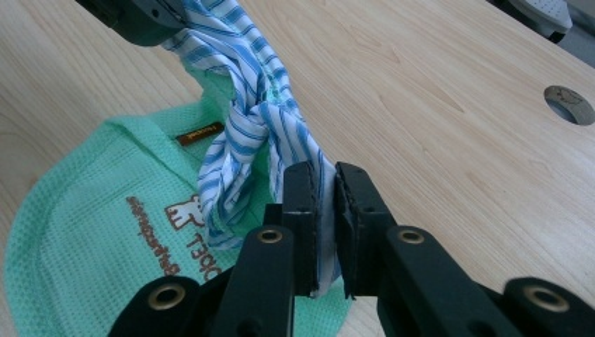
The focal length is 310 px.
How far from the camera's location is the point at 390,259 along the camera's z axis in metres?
0.064

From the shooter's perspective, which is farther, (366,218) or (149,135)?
(149,135)

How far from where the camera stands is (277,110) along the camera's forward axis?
0.094 metres

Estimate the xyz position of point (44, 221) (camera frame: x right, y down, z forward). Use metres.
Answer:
(-0.136, 0.029, 0.163)

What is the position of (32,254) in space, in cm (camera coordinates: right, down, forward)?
(-13.5, 4.4, 15.5)

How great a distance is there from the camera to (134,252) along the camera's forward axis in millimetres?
162

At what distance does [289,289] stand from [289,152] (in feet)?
0.158

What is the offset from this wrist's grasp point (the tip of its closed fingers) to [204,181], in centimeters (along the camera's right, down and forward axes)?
(-4.3, -0.1, 0.1)

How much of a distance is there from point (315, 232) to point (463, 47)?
0.316m

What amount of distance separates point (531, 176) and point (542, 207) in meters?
0.026

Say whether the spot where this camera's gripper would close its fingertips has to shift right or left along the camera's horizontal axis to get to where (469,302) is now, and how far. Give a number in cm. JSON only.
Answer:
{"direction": "right", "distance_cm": 2.0}

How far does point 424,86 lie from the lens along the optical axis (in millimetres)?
267

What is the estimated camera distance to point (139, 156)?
189 millimetres

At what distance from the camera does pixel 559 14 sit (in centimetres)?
126.2

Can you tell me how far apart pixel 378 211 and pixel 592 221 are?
9.77 inches

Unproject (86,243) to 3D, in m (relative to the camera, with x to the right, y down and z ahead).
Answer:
(-0.112, 0.040, 0.161)

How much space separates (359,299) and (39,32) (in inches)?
11.76

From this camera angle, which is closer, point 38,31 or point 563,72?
point 38,31

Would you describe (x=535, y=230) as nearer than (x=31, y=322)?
No

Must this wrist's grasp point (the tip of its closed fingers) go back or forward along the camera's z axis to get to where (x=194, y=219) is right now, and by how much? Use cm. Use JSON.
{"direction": "forward", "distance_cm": 6.3}

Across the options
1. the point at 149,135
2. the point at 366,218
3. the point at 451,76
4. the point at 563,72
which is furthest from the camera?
the point at 563,72

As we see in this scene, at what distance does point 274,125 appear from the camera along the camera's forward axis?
95 mm

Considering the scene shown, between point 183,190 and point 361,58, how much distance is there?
19.2 cm

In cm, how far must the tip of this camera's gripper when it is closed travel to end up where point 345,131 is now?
12.4

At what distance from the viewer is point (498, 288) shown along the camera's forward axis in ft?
0.606

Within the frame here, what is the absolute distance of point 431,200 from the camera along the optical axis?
0.209 m

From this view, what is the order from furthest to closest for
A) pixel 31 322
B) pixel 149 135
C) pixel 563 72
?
pixel 563 72 → pixel 149 135 → pixel 31 322
